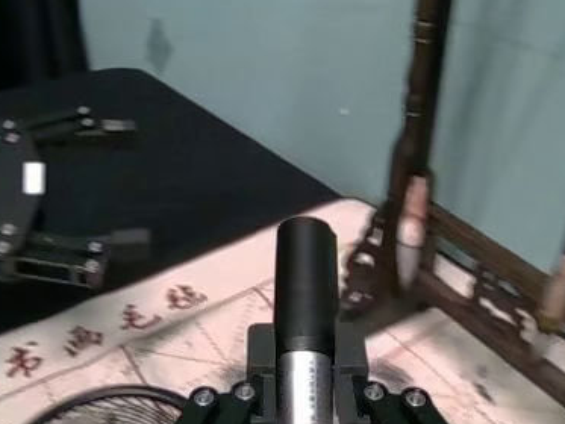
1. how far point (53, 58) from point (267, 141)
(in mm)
460
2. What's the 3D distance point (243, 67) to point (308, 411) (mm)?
480
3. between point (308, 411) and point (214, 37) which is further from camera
point (214, 37)
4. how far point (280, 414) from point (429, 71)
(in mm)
191
